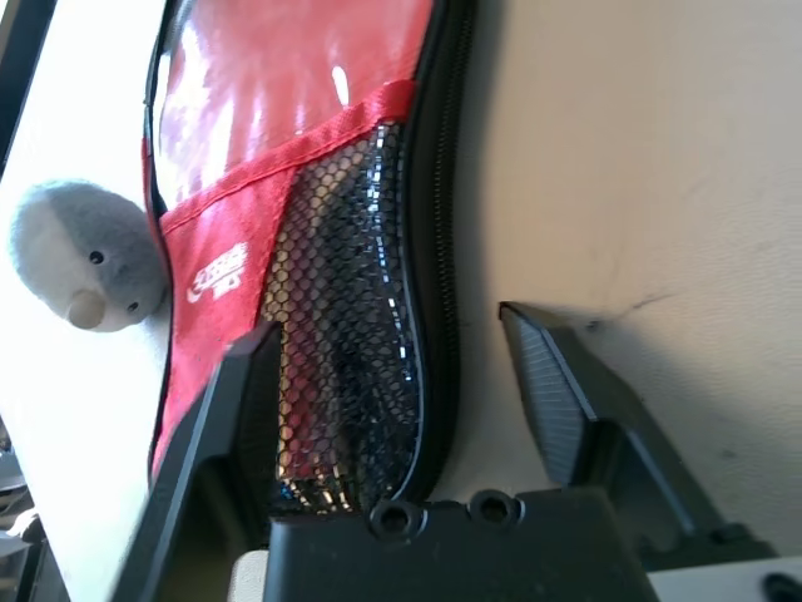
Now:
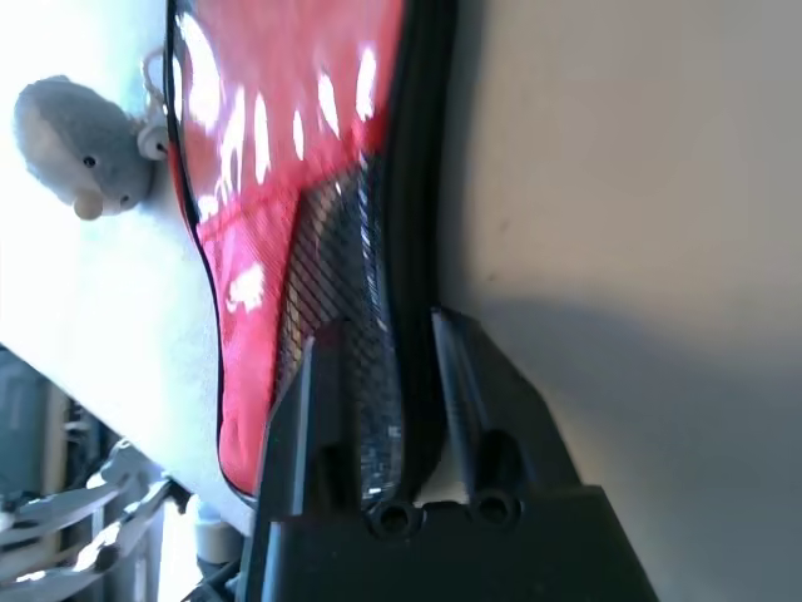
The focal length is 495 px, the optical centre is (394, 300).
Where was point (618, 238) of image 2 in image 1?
[705, 125]
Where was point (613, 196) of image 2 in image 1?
[695, 77]
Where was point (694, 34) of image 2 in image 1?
out of view
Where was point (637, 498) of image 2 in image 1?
[754, 462]
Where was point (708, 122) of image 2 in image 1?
out of view
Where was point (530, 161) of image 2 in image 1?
[582, 58]
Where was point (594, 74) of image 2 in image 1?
out of view
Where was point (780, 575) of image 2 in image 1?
out of view
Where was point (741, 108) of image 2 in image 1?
out of view
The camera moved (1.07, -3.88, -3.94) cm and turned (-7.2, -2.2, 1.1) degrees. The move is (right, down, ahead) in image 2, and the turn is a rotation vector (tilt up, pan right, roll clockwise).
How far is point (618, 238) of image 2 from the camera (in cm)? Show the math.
Match in image 1: (705, 125)
Lens distortion: small
Corrected for the turn = (705, 125) rotated by (7.2, 2.2, -1.1) degrees = (747, 39)
Shift in y = 39 - 238 = -199 px
Pixels from centre = 39 - 300 = -261 px
Depth = (focal length * move down - pixels from centre * move ahead) / shift = (495 * (-3.88) - (-261) * (-3.94)) / (-199) = (-1920.6 - 1028.34) / (-199) = -2948.94 / (-199) = 14.8 cm
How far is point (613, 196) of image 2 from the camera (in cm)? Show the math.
Match in image 1: (695, 77)
Lens distortion: small
Corrected for the turn = (695, 77) rotated by (7.2, 2.2, -1.1) degrees = (739, -17)
Shift in y = -17 - 196 = -213 px
Pixels from centre = -17 - 300 = -317 px
Depth = (focal length * move down - pixels from centre * move ahead) / shift = (495 * (-3.88) - (-317) * (-3.94)) / (-213) = (-1920.6 - 1248.98) / (-213) = -3169.58 / (-213) = 14.9 cm
